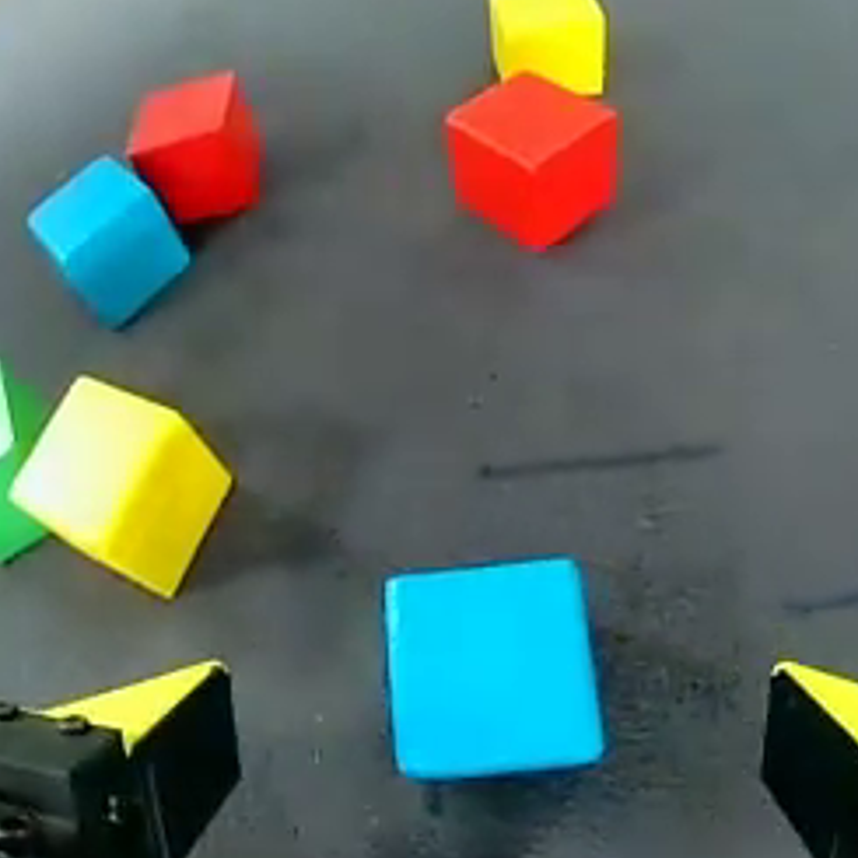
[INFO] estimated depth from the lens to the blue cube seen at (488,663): 4.1 inches
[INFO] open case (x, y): Can't see any open case
